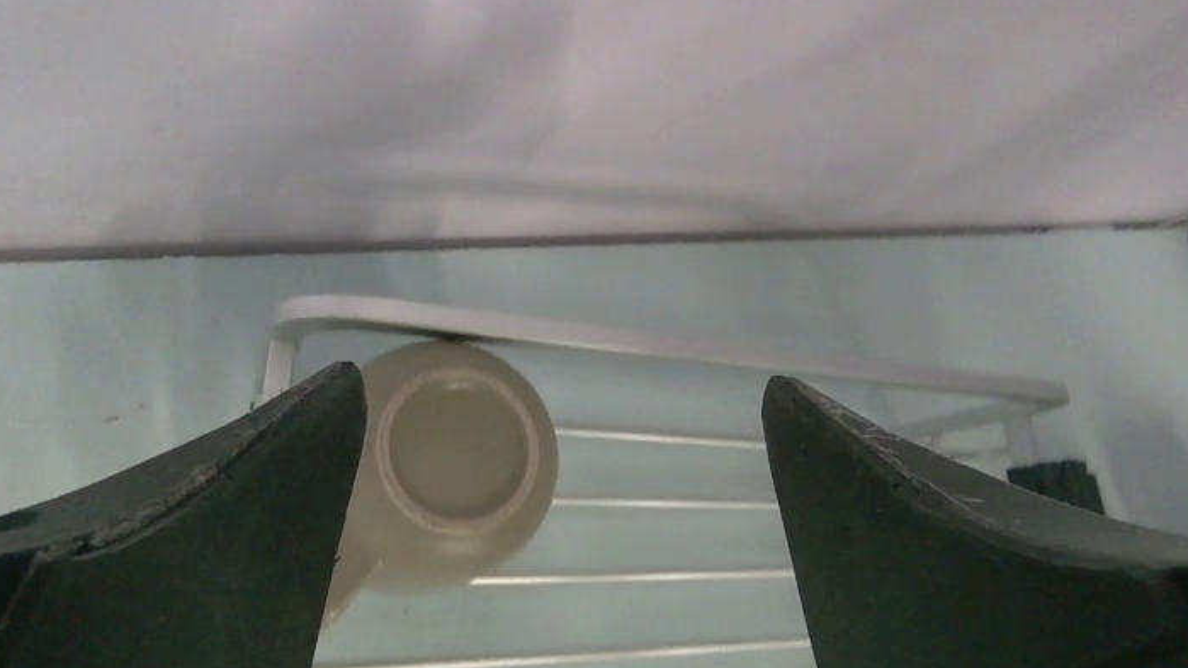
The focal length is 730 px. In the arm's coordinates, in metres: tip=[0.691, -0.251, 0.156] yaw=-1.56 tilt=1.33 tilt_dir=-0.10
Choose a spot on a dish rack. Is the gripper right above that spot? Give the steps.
Dish rack: pixel (396, 650)
Going straight down, the gripper lands at: (501, 436)
Offset right in the picture ≈ -0.001 m
Offset up in the picture ≈ -0.049 m
Picture right, in the arm's axes = (cos(yaw), sin(yaw)) = (cos(-1.56), sin(-1.56)) = (0.011, -1.000)
Picture up, in the arm's axes = (-sin(yaw), cos(yaw)) = (1.000, 0.011)
Move = offset right * picture right + offset up * picture up = -0.001 * (0.011, -1.000) + (-0.049) * (1.000, 0.011) = (-0.049, 0.000) m
Goal = tip + move = (0.691, -0.251) + (-0.049, 0.000) = (0.642, -0.251) m
Distance to move = sqrt((-0.049)^2 + 0.000^2) = 0.049 m
Lined up (within 0.02 m)? 0.049 >= 0.02, so no
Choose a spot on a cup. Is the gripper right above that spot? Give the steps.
Cup: pixel (456, 476)
Going straight down, the gripper lands at: (501, 436)
Offset right in the picture ≈ -0.011 m
Offset up in the picture ≈ -0.010 m
Picture right, in the arm's axes = (cos(yaw), sin(yaw)) = (cos(-1.56), sin(-1.56)) = (0.011, -1.000)
Picture up, in the arm's axes = (-sin(yaw), cos(yaw)) = (1.000, 0.011)
Move = offset right * picture right + offset up * picture up = -0.011 * (0.011, -1.000) + (-0.010) * (1.000, 0.011) = (-0.010, 0.011) m
Goal = tip + move = (0.691, -0.251) + (-0.010, 0.011) = (0.681, -0.240) m
Distance to move = sqrt((-0.010)^2 + 0.011^2) = 0.015 m
Lined up (within 0.02 m)? 0.015 < 0.02, so yes
